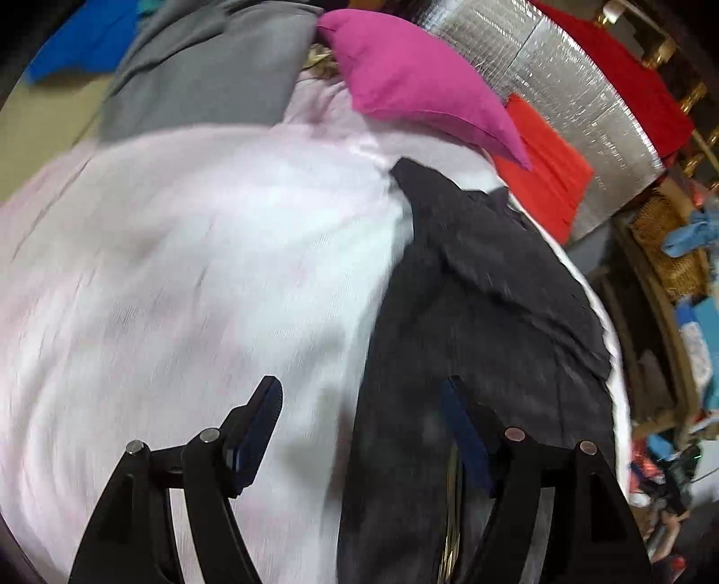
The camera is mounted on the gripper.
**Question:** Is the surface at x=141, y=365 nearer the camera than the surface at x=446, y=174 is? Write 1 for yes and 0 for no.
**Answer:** 1

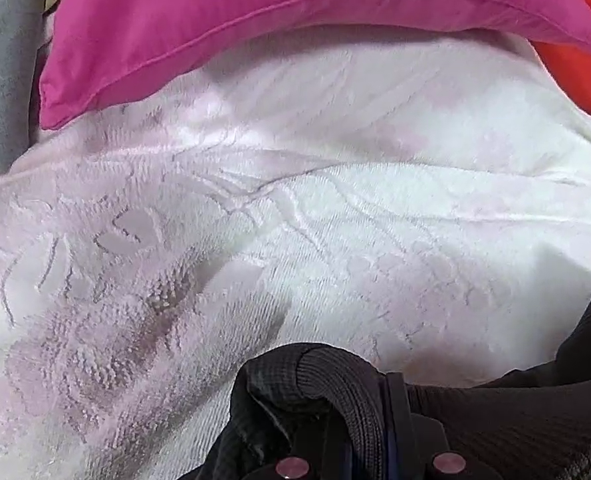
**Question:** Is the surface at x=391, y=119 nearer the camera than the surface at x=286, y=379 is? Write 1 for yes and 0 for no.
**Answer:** 0

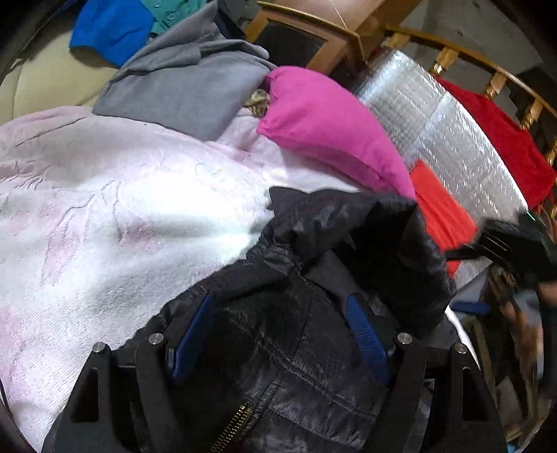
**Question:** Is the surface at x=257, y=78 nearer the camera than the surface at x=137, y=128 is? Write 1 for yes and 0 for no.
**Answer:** 0

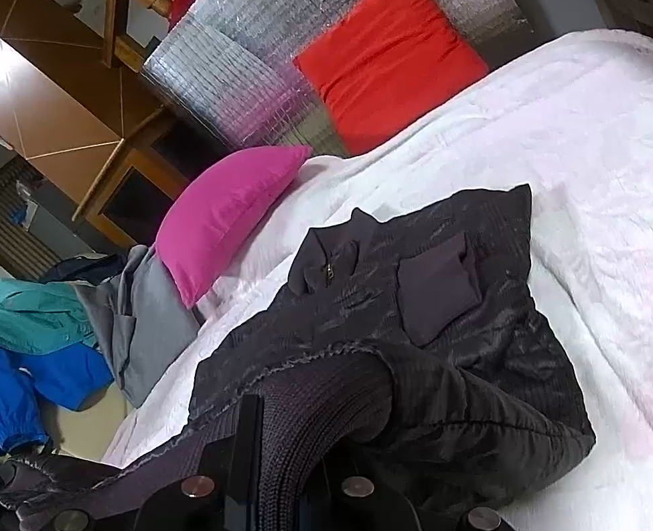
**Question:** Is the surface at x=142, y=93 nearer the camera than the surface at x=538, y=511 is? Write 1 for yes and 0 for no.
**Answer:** 0

